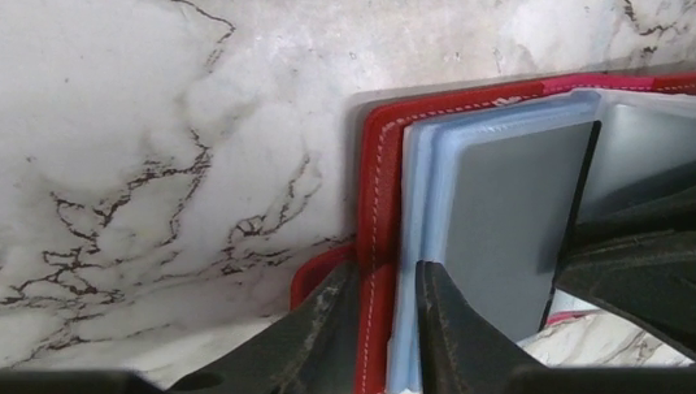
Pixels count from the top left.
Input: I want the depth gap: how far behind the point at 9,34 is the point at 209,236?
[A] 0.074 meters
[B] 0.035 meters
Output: [B] 0.035 meters
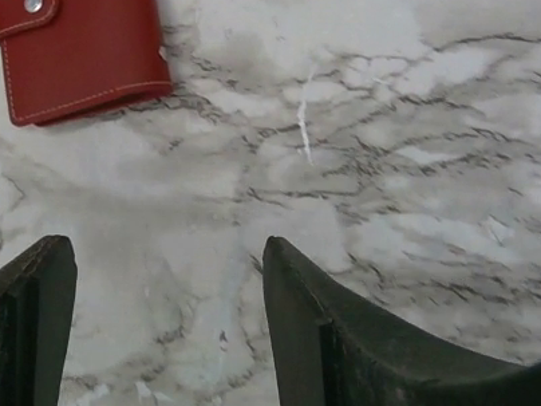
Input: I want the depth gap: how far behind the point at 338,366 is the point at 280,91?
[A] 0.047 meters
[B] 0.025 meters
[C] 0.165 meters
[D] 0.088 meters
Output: [C] 0.165 meters
